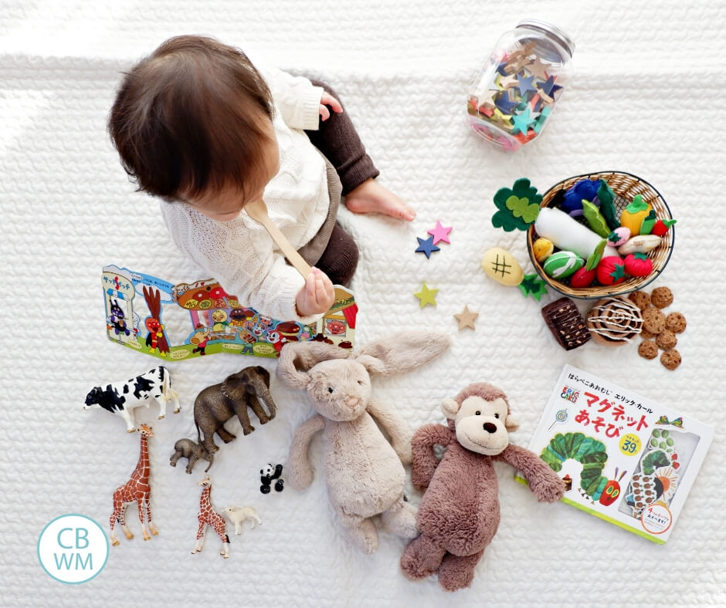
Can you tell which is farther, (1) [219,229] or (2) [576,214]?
(2) [576,214]

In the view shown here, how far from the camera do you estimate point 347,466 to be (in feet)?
3.04

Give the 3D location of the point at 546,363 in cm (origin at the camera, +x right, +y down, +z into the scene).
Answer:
(31, 10, 101)

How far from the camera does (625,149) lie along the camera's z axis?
1037mm

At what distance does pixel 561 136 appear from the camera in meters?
1.04

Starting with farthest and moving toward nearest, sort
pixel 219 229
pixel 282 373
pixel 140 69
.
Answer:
pixel 282 373 > pixel 219 229 > pixel 140 69

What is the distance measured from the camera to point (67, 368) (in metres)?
1.01

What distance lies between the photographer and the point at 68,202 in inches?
40.6

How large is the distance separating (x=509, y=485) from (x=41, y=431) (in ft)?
2.63

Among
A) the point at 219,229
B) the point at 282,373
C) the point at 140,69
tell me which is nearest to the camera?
the point at 140,69

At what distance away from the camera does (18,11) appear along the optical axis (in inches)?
42.1

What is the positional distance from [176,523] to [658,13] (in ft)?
4.00

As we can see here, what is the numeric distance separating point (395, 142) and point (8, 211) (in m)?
0.69

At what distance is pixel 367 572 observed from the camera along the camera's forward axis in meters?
0.99

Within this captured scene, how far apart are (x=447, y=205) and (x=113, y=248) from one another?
0.59m

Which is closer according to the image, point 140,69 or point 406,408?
point 140,69

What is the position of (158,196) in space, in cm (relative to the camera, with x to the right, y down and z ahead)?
(-22, -12, 63)

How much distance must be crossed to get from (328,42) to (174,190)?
1.94 ft

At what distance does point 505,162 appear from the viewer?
1038 millimetres

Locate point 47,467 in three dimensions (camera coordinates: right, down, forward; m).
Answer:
(-0.54, 0.28, 1.00)

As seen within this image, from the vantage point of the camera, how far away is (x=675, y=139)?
40.7 inches

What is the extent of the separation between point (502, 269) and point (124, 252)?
2.13ft
